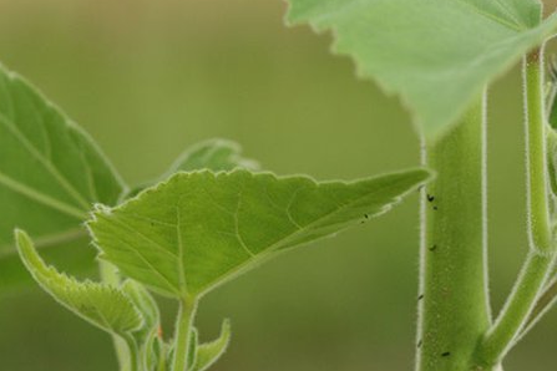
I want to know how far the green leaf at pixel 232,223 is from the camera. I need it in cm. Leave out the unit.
29.8
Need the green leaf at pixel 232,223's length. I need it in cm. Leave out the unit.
4.3
